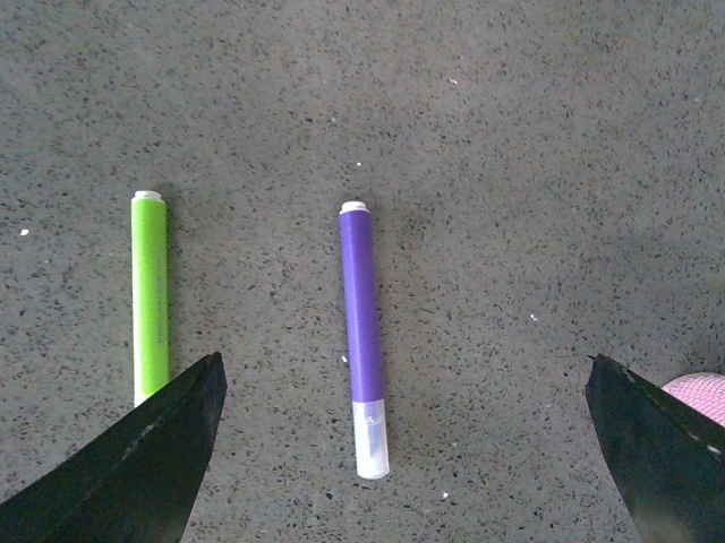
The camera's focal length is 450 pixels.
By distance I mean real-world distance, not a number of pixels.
What's the straight distance from point <367, 518> over to point <76, 319>?
17.0 centimetres

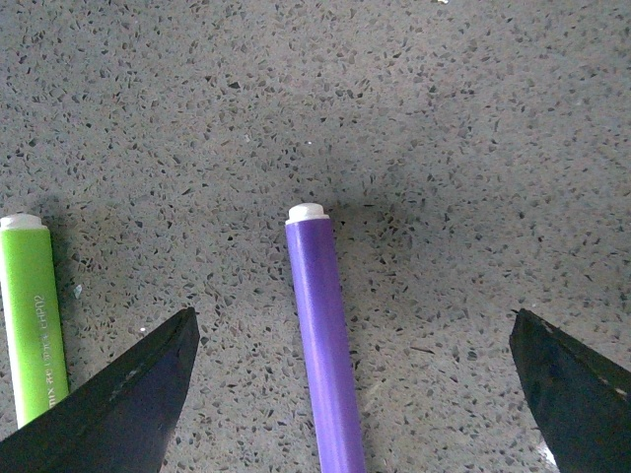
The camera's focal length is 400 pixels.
What's the straight distance from point <305, 312> over to point <251, 60>?
9.4 centimetres

